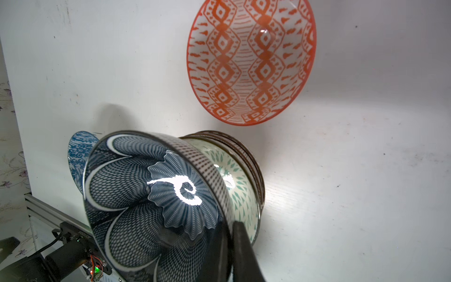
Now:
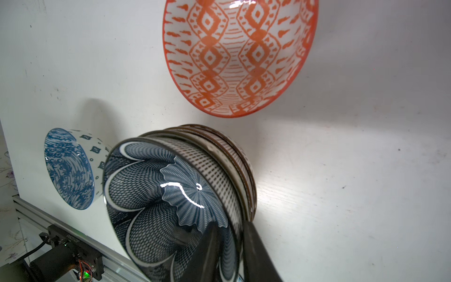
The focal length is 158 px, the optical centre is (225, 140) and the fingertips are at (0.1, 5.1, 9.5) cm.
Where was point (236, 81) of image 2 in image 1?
[246, 93]
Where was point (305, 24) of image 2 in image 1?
[306, 53]
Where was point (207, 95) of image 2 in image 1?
[221, 106]
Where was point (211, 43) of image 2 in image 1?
[225, 61]
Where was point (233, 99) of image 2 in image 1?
[244, 109]
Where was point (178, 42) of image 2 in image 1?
[198, 61]
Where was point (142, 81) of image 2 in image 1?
[160, 90]
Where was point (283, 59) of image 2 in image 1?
[287, 76]
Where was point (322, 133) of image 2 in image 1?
[320, 139]
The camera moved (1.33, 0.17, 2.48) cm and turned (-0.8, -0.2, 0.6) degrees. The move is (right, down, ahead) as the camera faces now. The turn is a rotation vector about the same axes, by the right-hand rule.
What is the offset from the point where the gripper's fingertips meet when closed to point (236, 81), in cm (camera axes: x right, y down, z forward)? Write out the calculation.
Match in image 1: (246, 93)
Lens distortion: small
Without the rotation = (246, 93) rotated by (0.8, 0.2, -0.6) degrees = (246, 90)
Disparity in x = 246 − 236 = 10 px
Pixels from centre = 246 − 225 = 21 px
Depth = (focal length × move right − pixels from centre × move ahead) ÷ disparity = (158 × 1.33 − 21 × 2.48) ÷ 10 = (210.14 − 52.08) ÷ 10 = 158.06 ÷ 10 = 15.8 cm
Right of the camera ≈ 1.1 cm
Down from the camera ≈ -5.5 cm
Offset = (right, down, depth) − fingertips = (1.1, -5.5, 15.8) − (0.1, 5.1, 9.5) = (1.0, -10.6, 6.3) cm
Is that point where the fingertips would close? no
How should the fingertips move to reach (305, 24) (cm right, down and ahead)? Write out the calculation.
Match in image 1: (306, 53)
Lens distortion: small
Without the rotation = (306, 53) rotated by (0.8, 0.2, -0.6) degrees = (306, 49)
Disparity in y = 49 − 24 = 25 px
Pixels from centre = 49 − 140 = -91 px
Depth = (focal length × move down − pixels from centre × move ahead) ÷ disparity = (158 × 0.17 − (-91) × 2.48) ÷ 25 = (26.86 − (-225.68)) ÷ 25 = 252.54 ÷ 25 = 10.1 cm
Right of the camera ≈ 5.1 cm
Down from the camera ≈ -6.9 cm
Offset = (right, down, depth) − fingertips = (5.1, -6.9, 10.1) − (0.1, 5.1, 9.5) = (5.0, -12.0, 0.6) cm
Is that point where the fingertips would close? no
